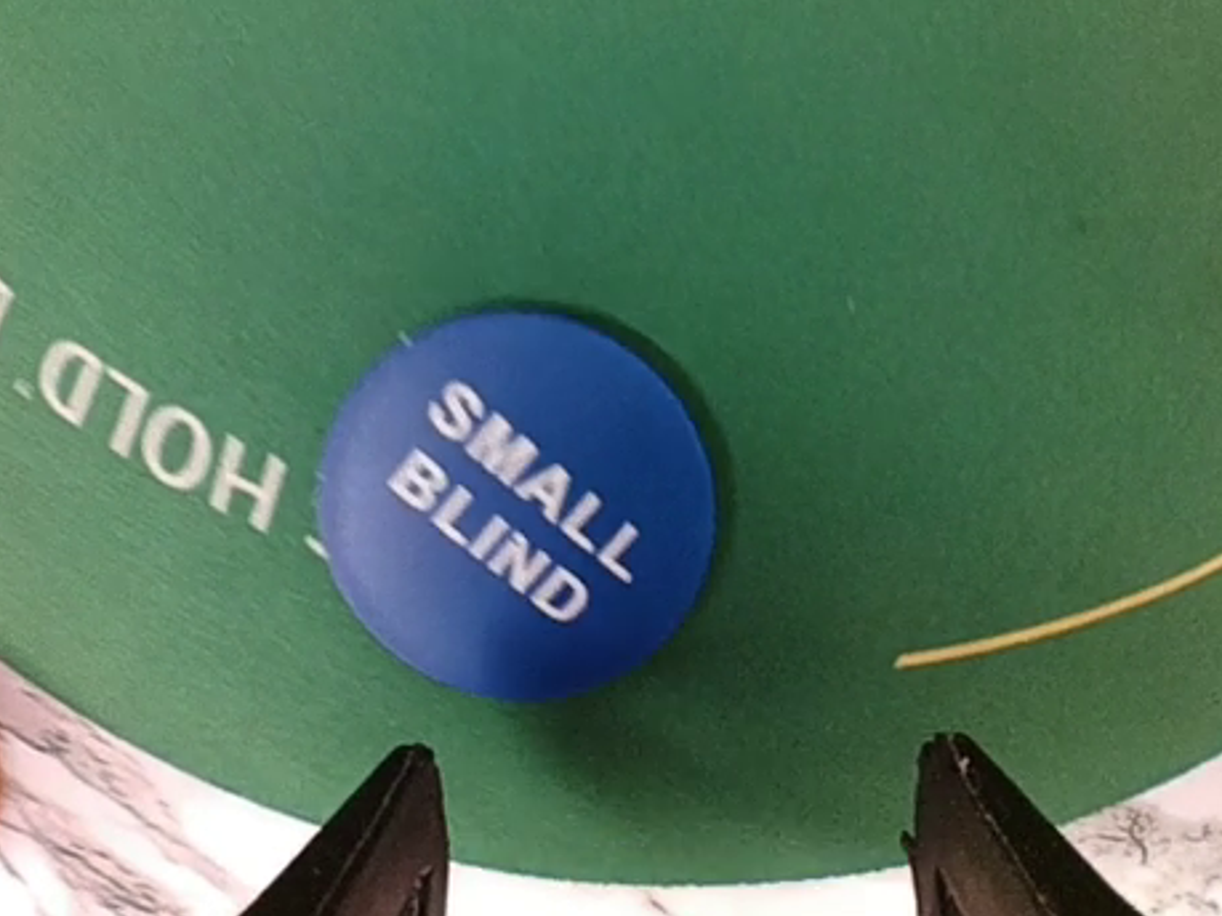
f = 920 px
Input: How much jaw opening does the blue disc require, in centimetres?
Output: 4.8
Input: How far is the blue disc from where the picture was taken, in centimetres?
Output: 10.6
